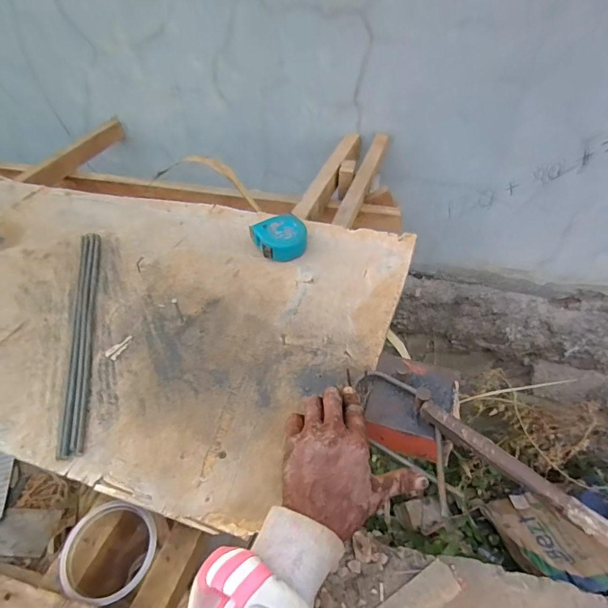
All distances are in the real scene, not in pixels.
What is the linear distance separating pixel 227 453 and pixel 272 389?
0.092 m

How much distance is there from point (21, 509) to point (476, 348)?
1668mm

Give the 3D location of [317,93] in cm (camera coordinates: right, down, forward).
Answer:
(3.7, -56.6, 113.0)

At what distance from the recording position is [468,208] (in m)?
1.265

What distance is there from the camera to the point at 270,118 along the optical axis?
1.212 meters

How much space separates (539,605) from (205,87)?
5.663ft

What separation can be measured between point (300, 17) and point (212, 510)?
3.518ft

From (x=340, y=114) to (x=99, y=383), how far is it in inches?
37.24

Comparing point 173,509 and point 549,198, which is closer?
point 173,509

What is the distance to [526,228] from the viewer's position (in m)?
1.262

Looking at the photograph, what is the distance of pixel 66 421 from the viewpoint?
1.632ft

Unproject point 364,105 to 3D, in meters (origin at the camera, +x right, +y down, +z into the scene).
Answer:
(0.160, -0.527, 1.120)

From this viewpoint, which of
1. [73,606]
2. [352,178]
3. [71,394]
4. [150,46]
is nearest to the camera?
[73,606]

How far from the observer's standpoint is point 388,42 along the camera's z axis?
3.248ft

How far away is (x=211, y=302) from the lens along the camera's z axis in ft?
2.046

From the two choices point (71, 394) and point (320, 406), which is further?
point (71, 394)

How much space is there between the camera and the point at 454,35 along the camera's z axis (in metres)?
0.933

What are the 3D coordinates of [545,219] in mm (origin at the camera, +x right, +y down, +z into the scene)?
(699, -247, 1223)

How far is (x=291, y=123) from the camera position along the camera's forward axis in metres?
1.204

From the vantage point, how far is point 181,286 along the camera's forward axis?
2.139 feet

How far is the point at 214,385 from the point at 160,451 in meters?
0.097

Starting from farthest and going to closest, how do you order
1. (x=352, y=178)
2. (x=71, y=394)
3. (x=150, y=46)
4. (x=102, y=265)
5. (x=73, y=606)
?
1. (x=150, y=46)
2. (x=352, y=178)
3. (x=102, y=265)
4. (x=71, y=394)
5. (x=73, y=606)

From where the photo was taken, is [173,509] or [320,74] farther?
[320,74]
